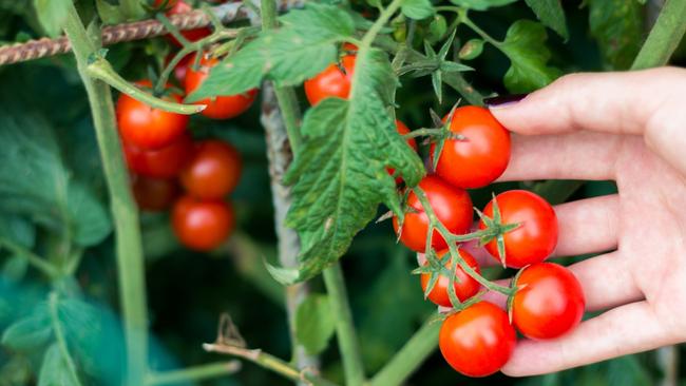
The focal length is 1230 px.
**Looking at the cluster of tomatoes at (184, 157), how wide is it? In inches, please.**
~1.8 in

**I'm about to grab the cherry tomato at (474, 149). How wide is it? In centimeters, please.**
~2.7 cm

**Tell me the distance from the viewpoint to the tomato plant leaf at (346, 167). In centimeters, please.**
~36.5 cm

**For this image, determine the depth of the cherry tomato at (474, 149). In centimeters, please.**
~39.8 cm

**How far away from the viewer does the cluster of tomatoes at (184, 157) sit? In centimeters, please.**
~51.9 cm

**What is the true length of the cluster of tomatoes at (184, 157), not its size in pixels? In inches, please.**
~4.2 in

